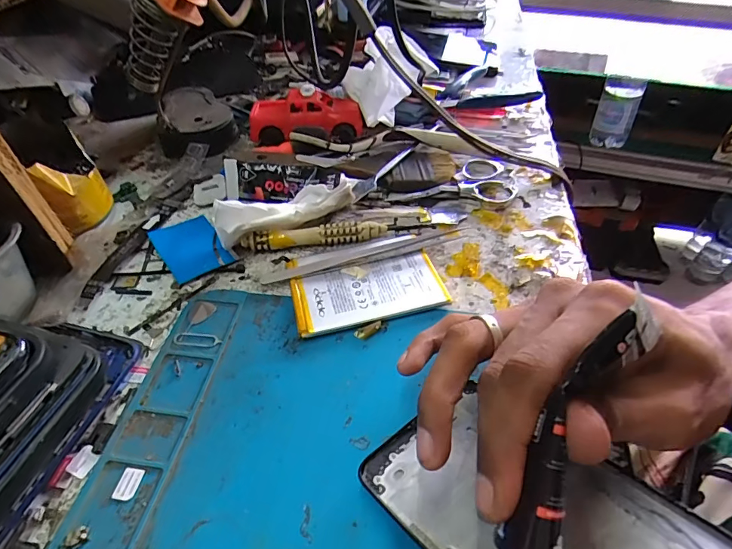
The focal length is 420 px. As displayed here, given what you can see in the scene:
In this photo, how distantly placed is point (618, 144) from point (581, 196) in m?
0.242

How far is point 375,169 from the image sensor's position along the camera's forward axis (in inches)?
12.92

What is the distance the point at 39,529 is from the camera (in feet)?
0.555

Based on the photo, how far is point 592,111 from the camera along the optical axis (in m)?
1.116

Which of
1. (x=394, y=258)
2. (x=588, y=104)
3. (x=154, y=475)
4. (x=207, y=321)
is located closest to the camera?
(x=154, y=475)

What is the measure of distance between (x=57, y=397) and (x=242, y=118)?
1.010 ft

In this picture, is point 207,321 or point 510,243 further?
point 510,243

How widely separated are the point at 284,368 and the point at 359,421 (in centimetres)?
4.7

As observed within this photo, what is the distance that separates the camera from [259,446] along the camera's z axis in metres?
0.189

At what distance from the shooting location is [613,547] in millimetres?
136

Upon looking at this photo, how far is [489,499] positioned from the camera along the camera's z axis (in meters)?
0.119

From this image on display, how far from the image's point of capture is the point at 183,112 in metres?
0.374

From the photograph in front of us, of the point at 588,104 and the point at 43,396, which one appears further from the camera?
the point at 588,104

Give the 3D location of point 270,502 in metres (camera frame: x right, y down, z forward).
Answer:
(-0.039, 0.094, 0.174)

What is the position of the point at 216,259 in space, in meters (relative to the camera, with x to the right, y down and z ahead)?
(-0.096, -0.009, 0.271)

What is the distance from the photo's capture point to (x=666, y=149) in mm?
1004

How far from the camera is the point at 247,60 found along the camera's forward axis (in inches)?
19.77

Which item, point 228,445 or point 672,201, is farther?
point 672,201

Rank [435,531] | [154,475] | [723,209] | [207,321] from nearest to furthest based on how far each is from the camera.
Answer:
1. [435,531]
2. [154,475]
3. [207,321]
4. [723,209]

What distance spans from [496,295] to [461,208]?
0.084m

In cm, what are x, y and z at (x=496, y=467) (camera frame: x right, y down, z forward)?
(3.7, 5.5, 12.1)

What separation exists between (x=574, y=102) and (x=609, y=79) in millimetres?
121

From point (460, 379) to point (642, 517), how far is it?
74 mm
